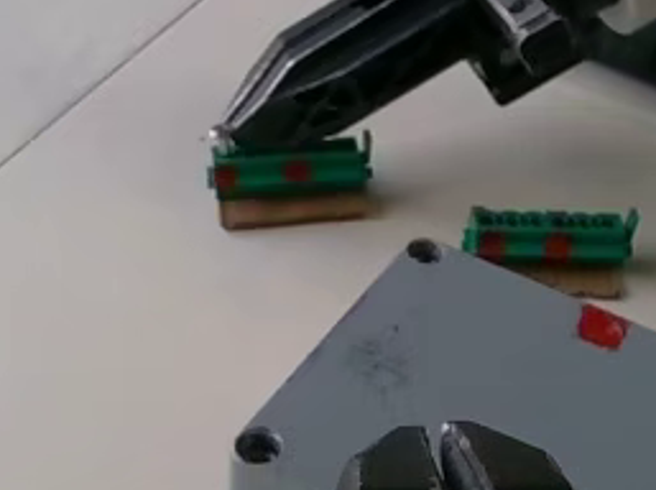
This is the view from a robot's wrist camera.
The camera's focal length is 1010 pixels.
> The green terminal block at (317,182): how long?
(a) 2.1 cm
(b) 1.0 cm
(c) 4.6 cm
c
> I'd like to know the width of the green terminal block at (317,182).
2.1 cm
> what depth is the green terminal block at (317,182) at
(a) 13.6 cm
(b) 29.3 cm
b
